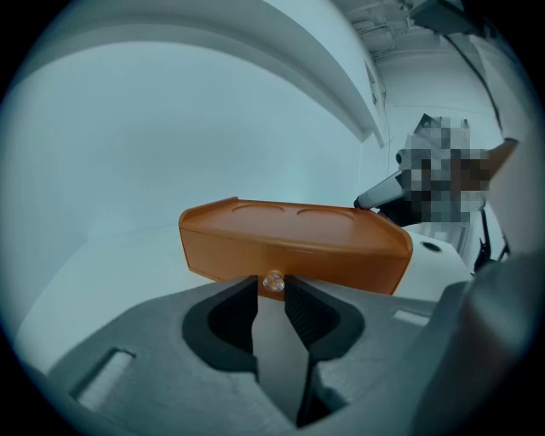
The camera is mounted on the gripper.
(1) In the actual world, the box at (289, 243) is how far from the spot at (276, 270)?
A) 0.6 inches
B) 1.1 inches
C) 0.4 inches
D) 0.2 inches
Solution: B
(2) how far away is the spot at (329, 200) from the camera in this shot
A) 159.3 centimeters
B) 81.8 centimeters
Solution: B
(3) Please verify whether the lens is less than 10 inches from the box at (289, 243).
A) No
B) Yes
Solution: B
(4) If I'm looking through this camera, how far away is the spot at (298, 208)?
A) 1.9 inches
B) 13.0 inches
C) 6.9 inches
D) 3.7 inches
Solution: C
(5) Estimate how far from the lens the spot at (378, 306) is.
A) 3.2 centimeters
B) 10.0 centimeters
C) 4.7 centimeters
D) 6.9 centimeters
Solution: C
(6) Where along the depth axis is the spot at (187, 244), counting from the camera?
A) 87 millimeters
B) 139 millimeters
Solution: B
